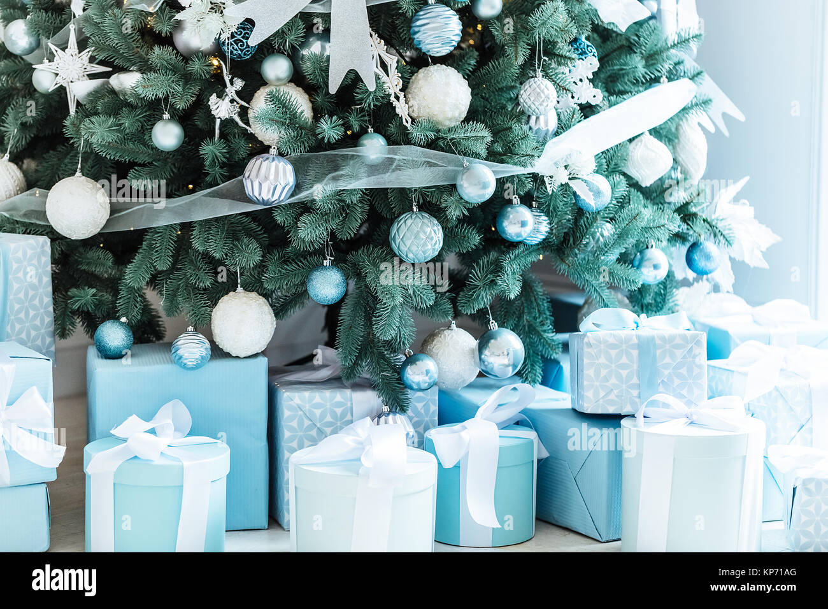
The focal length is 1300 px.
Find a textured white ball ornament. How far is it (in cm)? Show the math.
Location: (242, 323)
Endpoints: (240, 287), (244, 356)
Size in pixels = √((244 − 240)² + (356 − 287)²) = 69 px
Real size ≈ 10.1 cm
Depth = focal length × real size ÷ size in pixels = 1300 × 10.1 ÷ 69 = 190.3 cm
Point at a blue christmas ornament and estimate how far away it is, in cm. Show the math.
Location: (499, 352)
Endpoints: (493, 322), (502, 378)
Size in pixels = √((502 − 493)² + (378 − 322)²) = 57 px
Real size ≈ 8.6 cm
Depth = focal length × real size ÷ size in pixels = 1300 × 8.6 ÷ 57 = 196.1 cm
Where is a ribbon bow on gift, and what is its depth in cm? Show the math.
Location: (483, 448)
Endpoints: (469, 512), (505, 386)
Size in pixels = √((505 − 469)² + (512 − 386)²) = 131 px
Real size ≈ 18.7 cm
Depth = focal length × real size ÷ size in pixels = 1300 × 18.7 ÷ 131 = 185.6 cm
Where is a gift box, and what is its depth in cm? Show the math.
Location: (209, 404)
Endpoints: (90, 347), (267, 458)
Size in pixels = √((267 − 90)² + (458 − 347)²) = 209 px
Real size ≈ 30.7 cm
Depth = focal length × real size ÷ size in pixels = 1300 × 30.7 ÷ 209 = 191.0 cm
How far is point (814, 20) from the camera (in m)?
2.209
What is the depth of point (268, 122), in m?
1.816
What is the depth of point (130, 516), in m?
1.737
